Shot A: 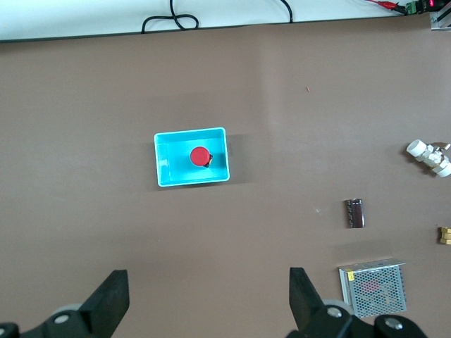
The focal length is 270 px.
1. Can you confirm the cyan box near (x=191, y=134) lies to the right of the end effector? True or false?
false
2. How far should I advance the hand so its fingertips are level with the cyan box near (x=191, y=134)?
Roughly 16.5 inches.
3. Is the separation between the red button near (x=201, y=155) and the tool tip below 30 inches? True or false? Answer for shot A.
true
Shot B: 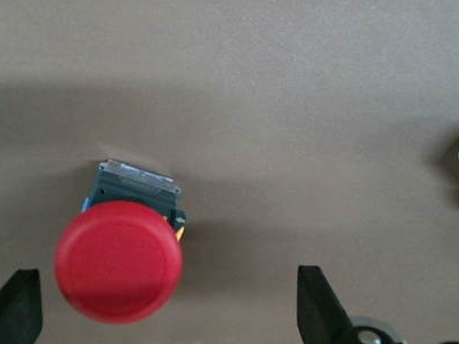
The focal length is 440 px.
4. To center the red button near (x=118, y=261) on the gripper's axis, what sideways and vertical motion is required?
0.5 inches to the left and 0.8 inches up, roughly.
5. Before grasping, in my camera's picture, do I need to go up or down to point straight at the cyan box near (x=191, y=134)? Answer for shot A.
Up, as the camera sees it.
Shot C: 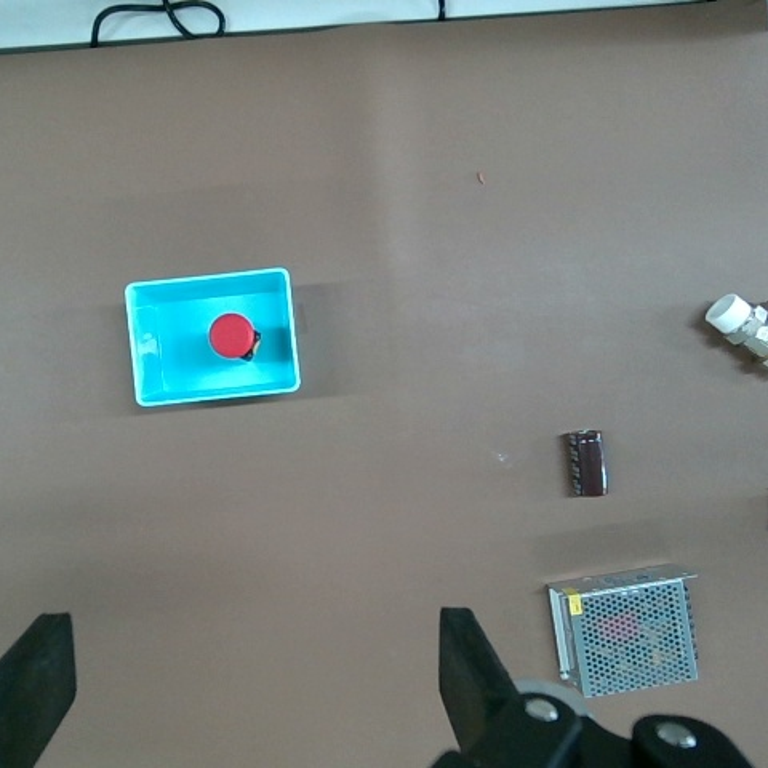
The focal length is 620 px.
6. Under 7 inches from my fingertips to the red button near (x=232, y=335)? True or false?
false
